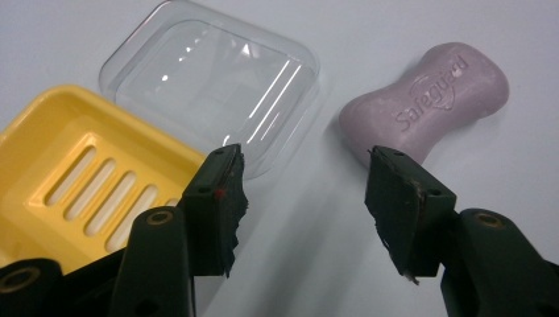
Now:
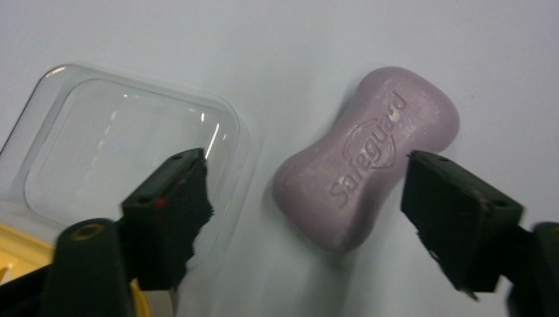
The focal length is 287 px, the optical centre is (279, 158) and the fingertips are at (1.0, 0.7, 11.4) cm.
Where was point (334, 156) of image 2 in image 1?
[402, 93]
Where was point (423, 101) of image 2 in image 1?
[483, 65]
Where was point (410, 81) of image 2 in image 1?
[473, 51]
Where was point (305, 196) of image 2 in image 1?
[373, 118]
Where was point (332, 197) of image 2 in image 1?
[397, 122]
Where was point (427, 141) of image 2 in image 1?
[482, 98]
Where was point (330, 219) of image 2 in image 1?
[392, 139]
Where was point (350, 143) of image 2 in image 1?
[416, 86]
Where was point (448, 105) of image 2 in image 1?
[503, 74]
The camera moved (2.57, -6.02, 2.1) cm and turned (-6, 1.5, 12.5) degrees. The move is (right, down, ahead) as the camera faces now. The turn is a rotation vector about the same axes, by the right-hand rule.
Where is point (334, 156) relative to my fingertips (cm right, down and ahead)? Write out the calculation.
Same point in image 1: (402, 93)
Lens distortion: small
Without the rotation = (402, 93) rotated by (6, -1.5, -12.5) degrees = (377, 36)
Parallax in y = 36 − 156 = -120 px
Pixels from centre = 36 − 158 = -122 px
Depth = (focal length × move down − pixels from centre × move ahead) ÷ parallax = (287 × (-6.02) − (-122) × 2.1) ÷ (-120) = (-1727.74 − (-256.2)) ÷ (-120) = -1471.54 ÷ (-120) = 12.3 cm
Right of the camera = (x − centre x) × depth ÷ focal length = (334 − 279) × 12.3 ÷ 287 = 2.4 cm
Down from the camera = (y − centre y) × depth ÷ focal length = (156 − 158) × 12.3 ÷ 287 = -0.1 cm
From the fingertips = (right, down, depth) − fingertips = (2.4, -0.1, 12.3) − (1.0, 0.7, 11.4) = (1.4, -0.8, 0.9) cm
Between the fingers? maybe
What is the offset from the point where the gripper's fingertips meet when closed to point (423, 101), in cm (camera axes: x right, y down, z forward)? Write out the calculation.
Same point in image 1: (483, 65)
Lens distortion: small
Without the rotation = (483, 65) rotated by (6, -1.5, -12.5) degrees = (453, -11)
Parallax in y = -11 − 101 = -112 px
Pixels from centre = -11 − 158 = -169 px
Depth = (focal length × move down − pixels from centre × move ahead) ÷ parallax = (287 × (-6.02) − (-169) × 2.1) ÷ (-112) = (-1727.74 − (-354.9)) ÷ (-112) = -1372.84 ÷ (-112) = 12.3 cm
Right of the camera = (x − centre x) × depth ÷ focal length = (423 − 279) × 12.3 ÷ 287 = 6.2 cm
Down from the camera = (y − centre y) × depth ÷ focal length = (101 − 158) × 12.3 ÷ 287 = -2.4 cm
From the fingertips = (right, down, depth) − fingertips = (6.2, -2.4, 12.3) − (1.0, 0.7, 11.4) = (5.2, -3.1, 0.9) cm
Between the fingers? no
